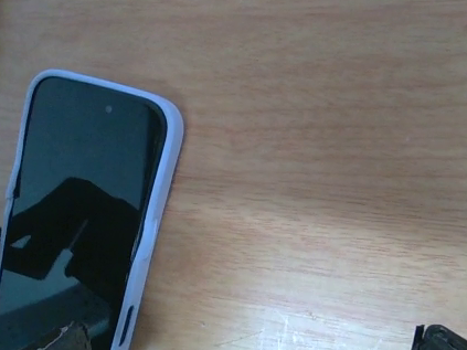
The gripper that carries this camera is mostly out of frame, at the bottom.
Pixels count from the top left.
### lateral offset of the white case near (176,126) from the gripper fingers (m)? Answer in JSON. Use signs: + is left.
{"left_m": 0.030}

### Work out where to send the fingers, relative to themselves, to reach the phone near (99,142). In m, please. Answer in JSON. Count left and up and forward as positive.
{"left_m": 0.064, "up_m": 0.012, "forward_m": 0.102}

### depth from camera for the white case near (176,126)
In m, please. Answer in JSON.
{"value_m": 0.175}

